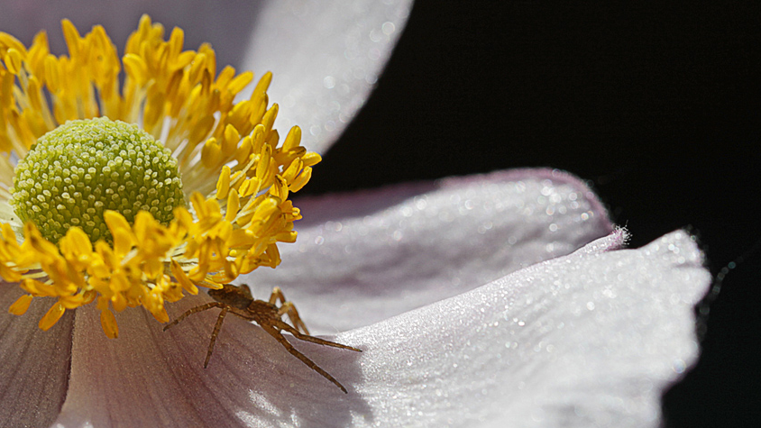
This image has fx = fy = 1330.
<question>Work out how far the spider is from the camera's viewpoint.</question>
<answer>5.9cm</answer>
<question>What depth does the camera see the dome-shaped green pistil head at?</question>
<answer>5.9cm</answer>
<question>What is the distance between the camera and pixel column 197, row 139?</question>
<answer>6.4cm</answer>
